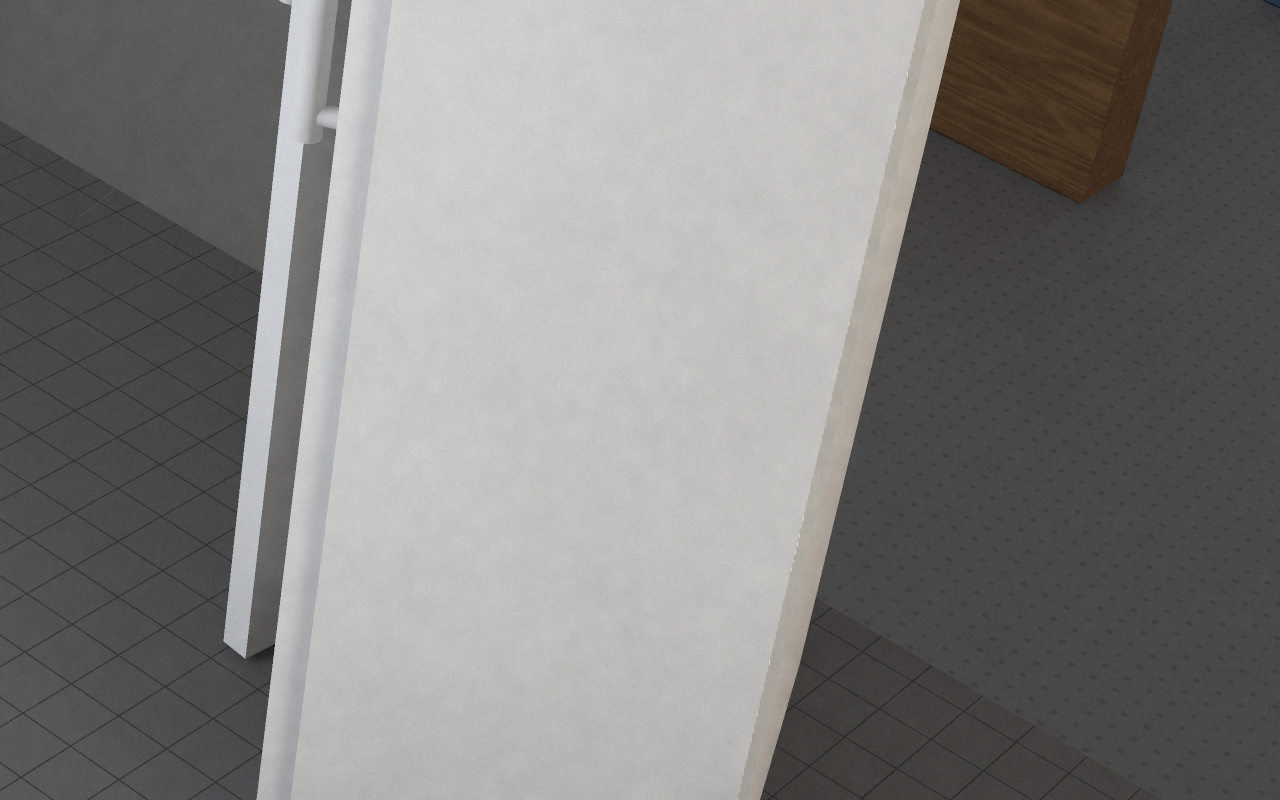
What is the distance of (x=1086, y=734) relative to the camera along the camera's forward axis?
8.805ft

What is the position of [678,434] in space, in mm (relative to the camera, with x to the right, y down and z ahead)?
(13, 11, 1045)

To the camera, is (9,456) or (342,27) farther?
(9,456)

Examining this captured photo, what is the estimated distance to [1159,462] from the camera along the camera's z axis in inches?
119.57

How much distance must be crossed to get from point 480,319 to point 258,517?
270mm

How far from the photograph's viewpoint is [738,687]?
3.596 ft

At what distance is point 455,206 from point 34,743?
363 mm

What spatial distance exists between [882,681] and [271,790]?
31.3cm

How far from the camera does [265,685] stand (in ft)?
4.300

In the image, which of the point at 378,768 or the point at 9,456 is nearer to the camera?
the point at 378,768

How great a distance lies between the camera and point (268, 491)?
1271 mm

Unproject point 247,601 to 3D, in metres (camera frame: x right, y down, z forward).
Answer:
(-0.161, 0.083, 1.303)

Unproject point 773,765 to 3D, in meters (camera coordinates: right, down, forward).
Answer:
(0.055, 0.152, 1.320)

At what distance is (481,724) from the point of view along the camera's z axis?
113.0 cm

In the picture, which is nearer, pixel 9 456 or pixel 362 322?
pixel 362 322

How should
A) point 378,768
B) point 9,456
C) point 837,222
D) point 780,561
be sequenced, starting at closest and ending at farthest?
point 837,222
point 780,561
point 378,768
point 9,456

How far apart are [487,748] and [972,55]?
93.69 inches

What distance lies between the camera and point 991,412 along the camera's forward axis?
3.062 meters

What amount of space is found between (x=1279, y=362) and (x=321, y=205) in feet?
7.080

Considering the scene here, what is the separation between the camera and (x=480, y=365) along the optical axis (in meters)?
1.048

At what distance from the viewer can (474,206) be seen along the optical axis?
1.015 meters

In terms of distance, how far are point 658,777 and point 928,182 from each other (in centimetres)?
233.0

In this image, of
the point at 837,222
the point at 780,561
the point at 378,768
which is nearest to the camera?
the point at 837,222
